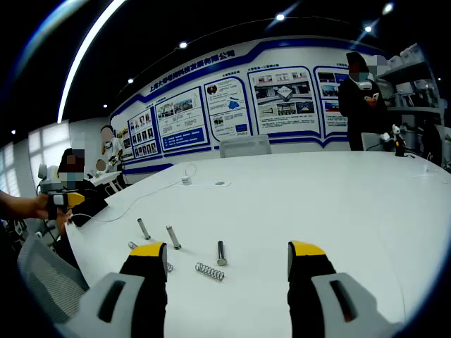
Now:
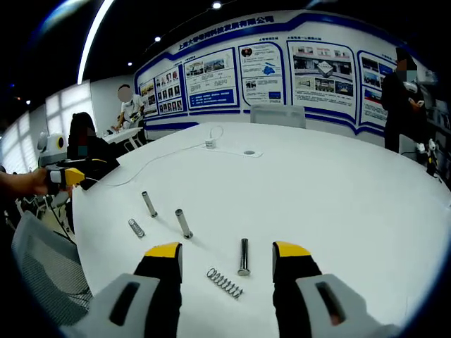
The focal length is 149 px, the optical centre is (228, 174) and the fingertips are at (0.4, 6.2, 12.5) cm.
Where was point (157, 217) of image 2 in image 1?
[151, 239]
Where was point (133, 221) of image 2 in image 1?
[132, 243]
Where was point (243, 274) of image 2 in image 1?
[222, 264]
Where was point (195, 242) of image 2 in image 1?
[184, 251]
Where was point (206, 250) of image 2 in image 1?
[193, 254]
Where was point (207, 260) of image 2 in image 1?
[194, 260]
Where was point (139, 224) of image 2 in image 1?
[136, 246]
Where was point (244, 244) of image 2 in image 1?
[220, 244]
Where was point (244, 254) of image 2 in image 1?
[220, 251]
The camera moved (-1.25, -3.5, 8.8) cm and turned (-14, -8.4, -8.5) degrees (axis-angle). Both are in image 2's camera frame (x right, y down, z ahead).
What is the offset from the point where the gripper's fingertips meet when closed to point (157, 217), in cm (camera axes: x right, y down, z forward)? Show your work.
Same point in image 1: (151, 239)
Lens distortion: too large to triangulate
Depth ≈ 27.4 cm
Right of the camera ≈ -14.6 cm
Down from the camera ≈ 8.8 cm
Offset = (right, down, depth) - fingertips = (-14.6, 8.8, 27.4) - (0.4, 6.2, 12.5) = (-15.0, 2.6, 14.9) cm
Would the fingertips close on that exact spot? no
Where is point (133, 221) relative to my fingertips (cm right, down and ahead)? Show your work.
Same point in image 1: (132, 243)
Lens distortion: too large to triangulate
Depth ≈ 25.1 cm
Right of the camera ≈ -19.5 cm
Down from the camera ≈ 9.6 cm
Offset = (right, down, depth) - fingertips = (-19.5, 9.6, 25.1) - (0.4, 6.2, 12.5) = (-19.9, 3.4, 12.6) cm
Would the fingertips close on that exact spot? no
